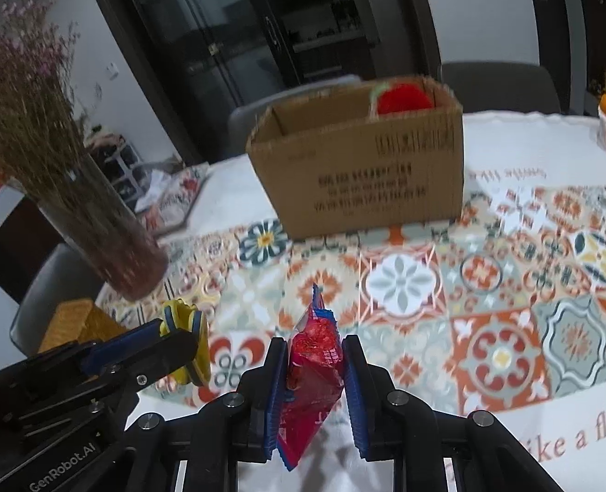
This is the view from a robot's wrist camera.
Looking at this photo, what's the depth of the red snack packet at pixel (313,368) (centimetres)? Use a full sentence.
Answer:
The red snack packet at pixel (313,368) has a depth from the camera of 10.3 centimetres.
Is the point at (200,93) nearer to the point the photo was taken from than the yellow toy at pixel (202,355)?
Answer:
no
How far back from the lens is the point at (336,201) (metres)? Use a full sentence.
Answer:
The point at (336,201) is at a depth of 0.331 metres.
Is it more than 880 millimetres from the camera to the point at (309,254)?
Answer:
no
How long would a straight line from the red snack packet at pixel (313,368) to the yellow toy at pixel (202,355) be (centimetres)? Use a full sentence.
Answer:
The real-world distance between the red snack packet at pixel (313,368) and the yellow toy at pixel (202,355) is approximately 7.6 centimetres.
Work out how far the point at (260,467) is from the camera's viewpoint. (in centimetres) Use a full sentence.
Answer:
The point at (260,467) has a depth from the camera of 19.9 centimetres.
